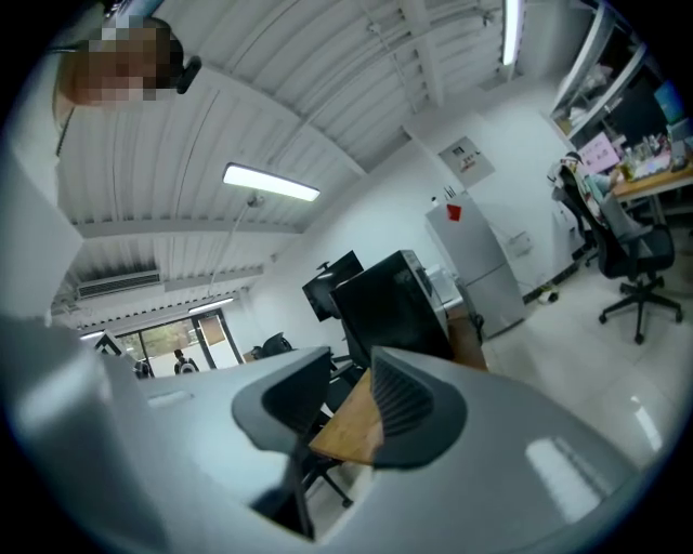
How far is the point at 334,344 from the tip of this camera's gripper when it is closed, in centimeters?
328.7

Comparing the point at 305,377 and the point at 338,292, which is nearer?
the point at 305,377

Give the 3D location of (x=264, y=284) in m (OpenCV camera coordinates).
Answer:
(-2.260, 0.349, 4.181)

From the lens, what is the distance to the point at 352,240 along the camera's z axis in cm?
262.9

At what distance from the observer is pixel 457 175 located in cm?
157.6

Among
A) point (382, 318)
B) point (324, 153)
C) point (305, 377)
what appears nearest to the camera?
point (305, 377)

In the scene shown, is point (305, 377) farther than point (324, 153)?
No

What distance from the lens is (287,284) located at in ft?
11.95

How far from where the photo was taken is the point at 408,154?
198.3 centimetres

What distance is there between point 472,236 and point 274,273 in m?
4.00

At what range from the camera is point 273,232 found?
272.1 centimetres

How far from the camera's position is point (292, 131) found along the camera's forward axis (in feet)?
4.44

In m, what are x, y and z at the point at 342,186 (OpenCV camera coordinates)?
(-0.076, -1.467, 2.628)

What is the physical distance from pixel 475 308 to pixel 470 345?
3.962ft

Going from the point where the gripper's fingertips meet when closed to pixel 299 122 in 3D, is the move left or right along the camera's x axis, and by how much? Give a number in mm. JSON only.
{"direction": "left", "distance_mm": 482}

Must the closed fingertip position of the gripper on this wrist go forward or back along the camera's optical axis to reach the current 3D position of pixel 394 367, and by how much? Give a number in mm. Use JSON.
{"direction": "back", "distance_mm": 24}

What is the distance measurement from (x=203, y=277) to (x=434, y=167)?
4.78 metres

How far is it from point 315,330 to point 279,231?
2.14 meters

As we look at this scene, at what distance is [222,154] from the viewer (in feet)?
3.88

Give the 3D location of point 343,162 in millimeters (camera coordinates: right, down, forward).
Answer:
(-48, -1583, 2117)

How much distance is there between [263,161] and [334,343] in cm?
317.3

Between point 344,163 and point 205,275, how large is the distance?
3675 mm

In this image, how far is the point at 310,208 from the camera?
2890 mm

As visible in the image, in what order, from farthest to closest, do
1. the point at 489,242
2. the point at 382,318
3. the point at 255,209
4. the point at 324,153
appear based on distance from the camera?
the point at 255,209 → the point at 324,153 → the point at 489,242 → the point at 382,318

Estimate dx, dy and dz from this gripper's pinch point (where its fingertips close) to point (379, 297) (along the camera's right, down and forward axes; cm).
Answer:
(13.3, 4.7, 51.4)

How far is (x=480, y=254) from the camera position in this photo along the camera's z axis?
1343mm

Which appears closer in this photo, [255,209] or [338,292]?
[338,292]
